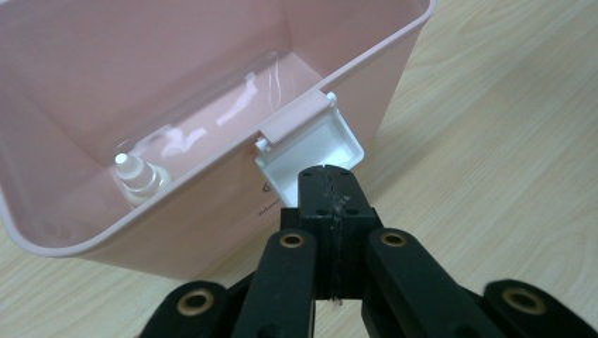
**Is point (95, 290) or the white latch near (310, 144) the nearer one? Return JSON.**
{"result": "white latch near (310, 144)"}

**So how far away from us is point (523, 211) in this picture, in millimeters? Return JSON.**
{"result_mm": 237}

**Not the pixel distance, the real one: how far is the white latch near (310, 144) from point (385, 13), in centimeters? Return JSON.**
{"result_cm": 11}

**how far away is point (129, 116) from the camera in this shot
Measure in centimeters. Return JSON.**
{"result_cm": 26}

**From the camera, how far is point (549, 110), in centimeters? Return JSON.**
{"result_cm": 28}

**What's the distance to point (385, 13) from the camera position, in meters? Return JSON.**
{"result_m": 0.19}

